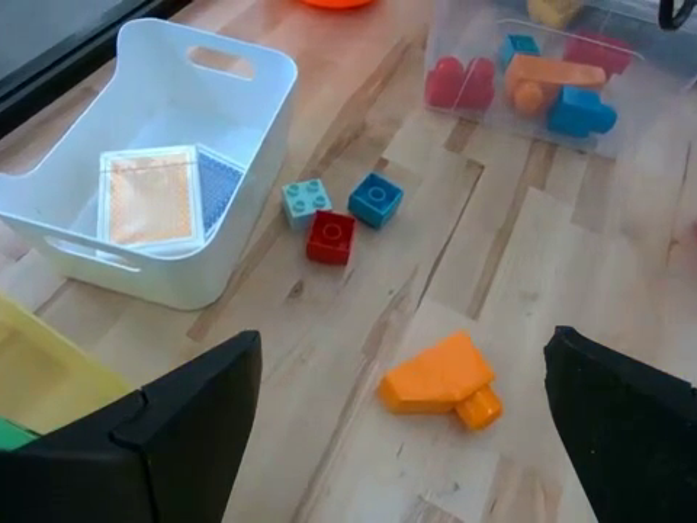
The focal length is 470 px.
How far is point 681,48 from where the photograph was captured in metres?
0.340

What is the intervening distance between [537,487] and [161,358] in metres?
0.253

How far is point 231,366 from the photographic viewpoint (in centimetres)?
8.6

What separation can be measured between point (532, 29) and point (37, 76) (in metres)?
0.415

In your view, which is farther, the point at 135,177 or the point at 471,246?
the point at 471,246

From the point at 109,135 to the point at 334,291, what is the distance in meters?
0.208

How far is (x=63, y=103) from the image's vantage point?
0.413 meters

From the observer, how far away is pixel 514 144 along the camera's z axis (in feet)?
1.480

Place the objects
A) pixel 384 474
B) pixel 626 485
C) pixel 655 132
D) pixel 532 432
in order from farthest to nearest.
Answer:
1. pixel 655 132
2. pixel 532 432
3. pixel 384 474
4. pixel 626 485

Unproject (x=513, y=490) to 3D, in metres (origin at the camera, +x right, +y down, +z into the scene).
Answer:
(0.102, 0.142, 0.287)

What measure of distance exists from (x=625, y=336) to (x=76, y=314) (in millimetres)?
396

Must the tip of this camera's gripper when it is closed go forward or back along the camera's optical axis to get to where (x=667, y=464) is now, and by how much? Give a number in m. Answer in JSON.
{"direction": "back", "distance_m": 0.042}

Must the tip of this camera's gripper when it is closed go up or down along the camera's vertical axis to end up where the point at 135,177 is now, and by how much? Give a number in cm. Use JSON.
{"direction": "up", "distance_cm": 7.8}

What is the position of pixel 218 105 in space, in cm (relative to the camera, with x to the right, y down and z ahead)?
(-11.0, -13.3, 40.2)

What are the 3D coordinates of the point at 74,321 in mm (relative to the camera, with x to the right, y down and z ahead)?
(-181, 40, 313)

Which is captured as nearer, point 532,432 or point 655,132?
point 532,432

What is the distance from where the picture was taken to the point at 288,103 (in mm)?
343

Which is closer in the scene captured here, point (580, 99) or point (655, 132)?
point (580, 99)

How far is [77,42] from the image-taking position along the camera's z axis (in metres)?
0.433

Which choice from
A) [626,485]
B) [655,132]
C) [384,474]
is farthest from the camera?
[655,132]

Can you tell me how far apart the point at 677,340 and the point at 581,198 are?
144 mm

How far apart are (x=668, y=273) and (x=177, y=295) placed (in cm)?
39.1

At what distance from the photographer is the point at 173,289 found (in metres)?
0.296

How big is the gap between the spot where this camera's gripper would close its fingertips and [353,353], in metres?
0.218

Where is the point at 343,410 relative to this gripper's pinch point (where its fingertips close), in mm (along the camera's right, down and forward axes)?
(-16, 76, 193)

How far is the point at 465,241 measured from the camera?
38.3 centimetres

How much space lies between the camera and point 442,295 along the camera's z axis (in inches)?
13.94
